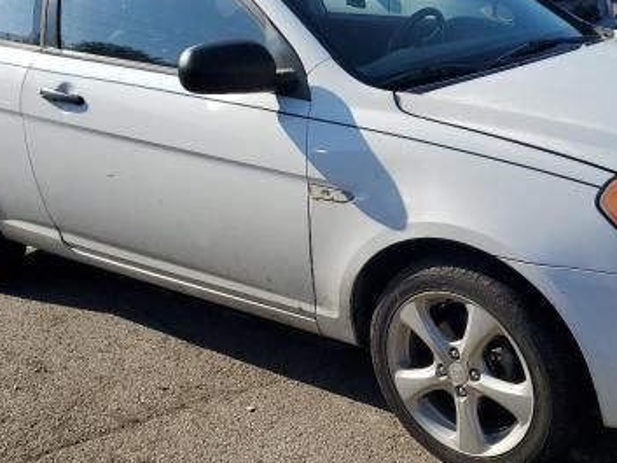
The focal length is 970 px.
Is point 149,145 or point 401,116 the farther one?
point 149,145

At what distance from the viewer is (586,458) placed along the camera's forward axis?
3.05m

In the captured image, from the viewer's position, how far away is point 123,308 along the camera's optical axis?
4511 mm

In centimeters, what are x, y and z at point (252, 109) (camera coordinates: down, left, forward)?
(-40, 18, 320)

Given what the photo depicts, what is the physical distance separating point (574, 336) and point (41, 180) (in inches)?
92.8

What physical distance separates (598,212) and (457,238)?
0.41m

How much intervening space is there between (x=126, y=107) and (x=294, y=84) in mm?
774

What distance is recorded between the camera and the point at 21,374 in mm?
3913

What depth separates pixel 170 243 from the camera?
362 cm

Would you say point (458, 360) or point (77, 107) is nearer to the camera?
point (458, 360)

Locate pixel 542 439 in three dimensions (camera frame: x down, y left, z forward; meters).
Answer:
(0.59, -0.67, 2.77)

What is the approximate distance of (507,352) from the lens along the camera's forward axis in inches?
111

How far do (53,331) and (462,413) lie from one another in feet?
6.79

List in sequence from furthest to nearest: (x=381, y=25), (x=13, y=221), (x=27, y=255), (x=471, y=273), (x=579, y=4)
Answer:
(x=579, y=4), (x=27, y=255), (x=13, y=221), (x=381, y=25), (x=471, y=273)

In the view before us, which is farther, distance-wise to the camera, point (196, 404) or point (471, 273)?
point (196, 404)

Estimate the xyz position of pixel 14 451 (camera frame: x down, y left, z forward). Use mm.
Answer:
(734, 979, 3368)

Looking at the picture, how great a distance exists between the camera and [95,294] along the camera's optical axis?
470 cm

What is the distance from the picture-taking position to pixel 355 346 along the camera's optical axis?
141 inches

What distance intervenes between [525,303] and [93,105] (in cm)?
185

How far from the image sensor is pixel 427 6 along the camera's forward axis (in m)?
3.64

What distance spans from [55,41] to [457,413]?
7.22ft

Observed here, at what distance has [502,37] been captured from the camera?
11.7ft

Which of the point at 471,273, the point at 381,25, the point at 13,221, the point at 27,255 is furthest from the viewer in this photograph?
the point at 27,255
